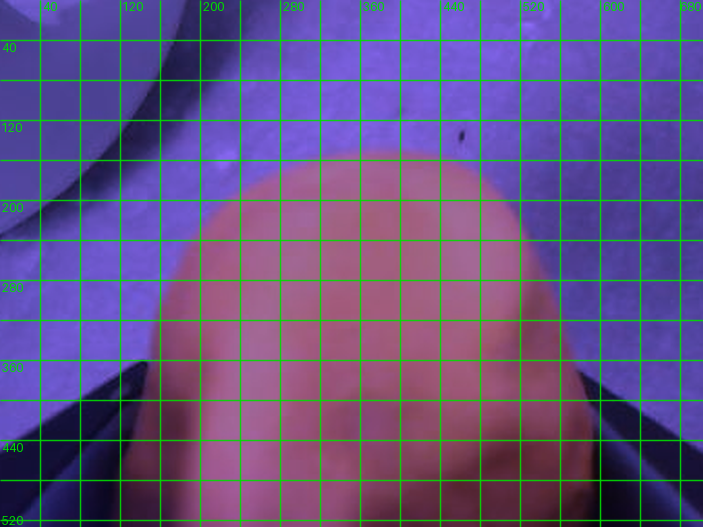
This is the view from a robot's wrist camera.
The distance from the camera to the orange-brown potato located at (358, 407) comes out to 83 millimeters.
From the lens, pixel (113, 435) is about 115 millimeters away.
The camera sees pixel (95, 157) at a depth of 277 millimeters.
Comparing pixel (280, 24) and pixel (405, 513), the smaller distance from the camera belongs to pixel (405, 513).
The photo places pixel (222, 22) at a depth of 309 millimeters.
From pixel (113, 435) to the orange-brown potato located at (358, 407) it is 47 millimeters.
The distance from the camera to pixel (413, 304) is 88 millimeters.
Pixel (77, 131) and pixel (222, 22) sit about 82 millimeters from each other.
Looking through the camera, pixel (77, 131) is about 256 millimeters away.
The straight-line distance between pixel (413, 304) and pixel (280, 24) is 241 millimeters.
